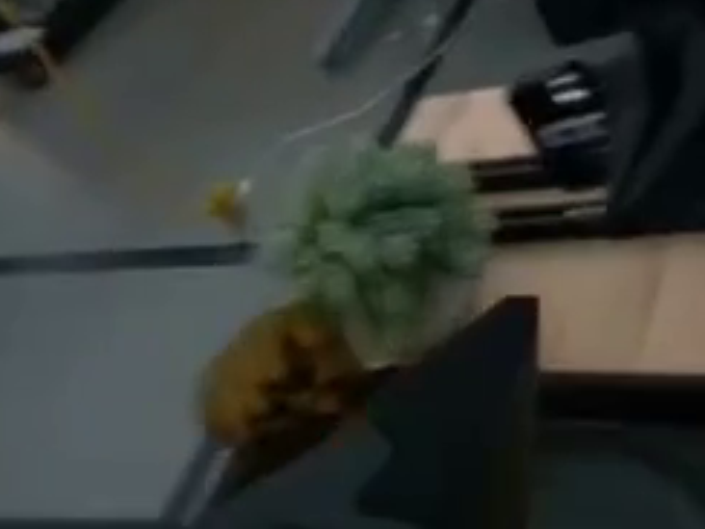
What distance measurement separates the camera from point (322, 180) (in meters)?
0.592

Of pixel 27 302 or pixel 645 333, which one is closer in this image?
pixel 645 333

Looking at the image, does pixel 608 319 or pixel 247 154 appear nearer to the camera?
pixel 608 319

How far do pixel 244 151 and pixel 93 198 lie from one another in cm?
52.1

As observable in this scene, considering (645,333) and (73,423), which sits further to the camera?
(73,423)

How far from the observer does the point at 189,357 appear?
2.215 m

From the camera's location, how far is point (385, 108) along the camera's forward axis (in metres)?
2.567

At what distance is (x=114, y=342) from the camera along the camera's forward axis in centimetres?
240.1

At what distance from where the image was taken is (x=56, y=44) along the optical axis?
13.593ft

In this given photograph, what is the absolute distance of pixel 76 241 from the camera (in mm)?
2886

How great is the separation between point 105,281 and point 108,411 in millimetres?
482

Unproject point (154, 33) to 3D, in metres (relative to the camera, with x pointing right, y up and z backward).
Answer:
(-0.724, 0.881, -3.757)

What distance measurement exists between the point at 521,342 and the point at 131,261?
259.5cm

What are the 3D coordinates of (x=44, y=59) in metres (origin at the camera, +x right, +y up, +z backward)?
(-1.176, 0.819, -4.014)

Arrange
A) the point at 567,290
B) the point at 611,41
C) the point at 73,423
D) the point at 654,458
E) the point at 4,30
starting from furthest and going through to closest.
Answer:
the point at 4,30 → the point at 73,423 → the point at 567,290 → the point at 654,458 → the point at 611,41

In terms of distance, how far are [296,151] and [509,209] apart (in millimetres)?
2013

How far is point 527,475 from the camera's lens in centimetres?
9.7

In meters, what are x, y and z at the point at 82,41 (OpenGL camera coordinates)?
(-1.046, 0.898, -4.030)

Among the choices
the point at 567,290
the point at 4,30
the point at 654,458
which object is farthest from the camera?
the point at 4,30

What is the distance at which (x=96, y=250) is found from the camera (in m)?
2.802

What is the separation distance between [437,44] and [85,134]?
132.9 cm

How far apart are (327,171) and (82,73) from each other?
3.423m

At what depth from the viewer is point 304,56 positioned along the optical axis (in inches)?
118.93
